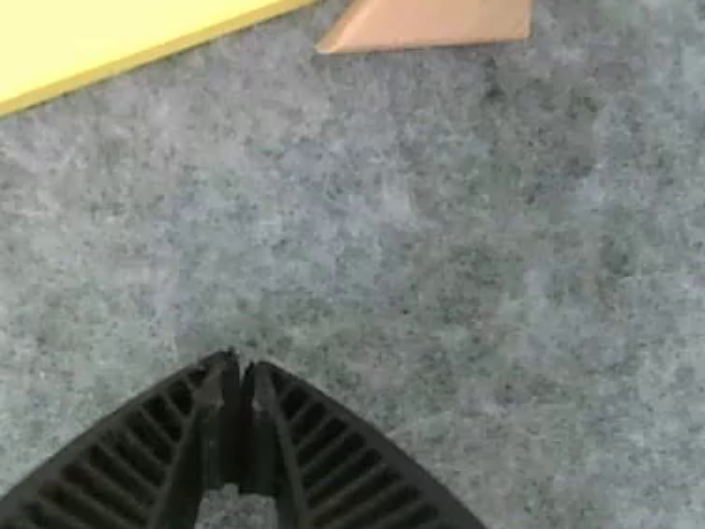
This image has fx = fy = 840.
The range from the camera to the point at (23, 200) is 12.6 cm.
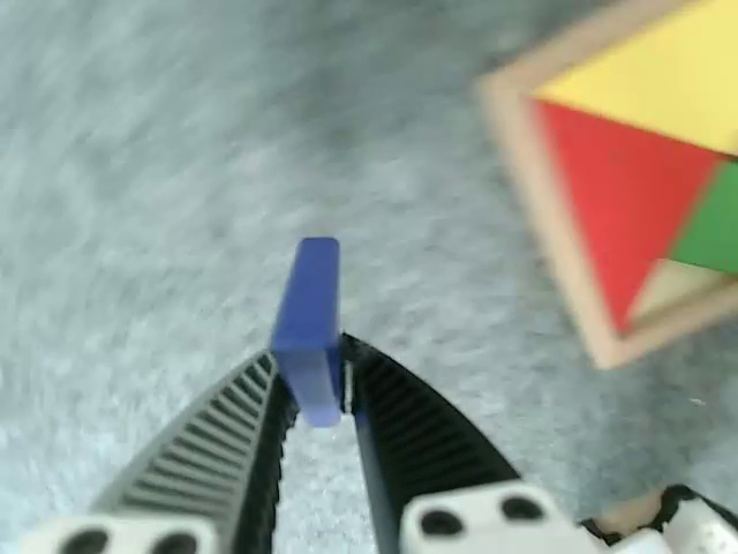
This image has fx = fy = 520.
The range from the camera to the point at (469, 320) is 19.7 cm.
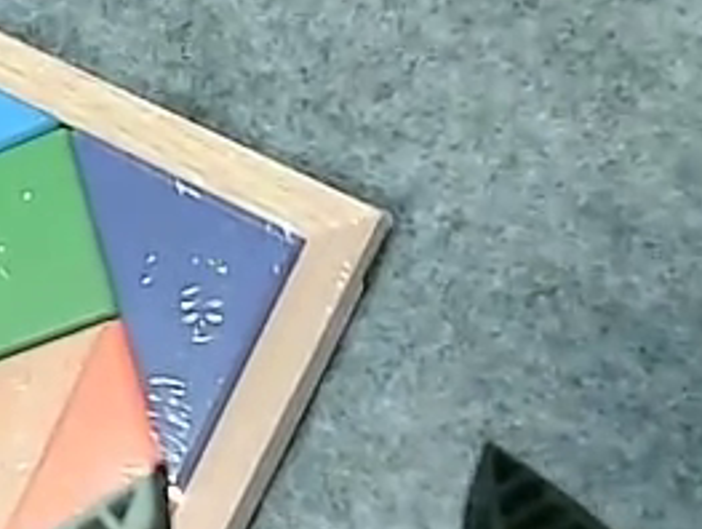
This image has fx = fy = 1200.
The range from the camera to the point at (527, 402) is 19.5 cm.
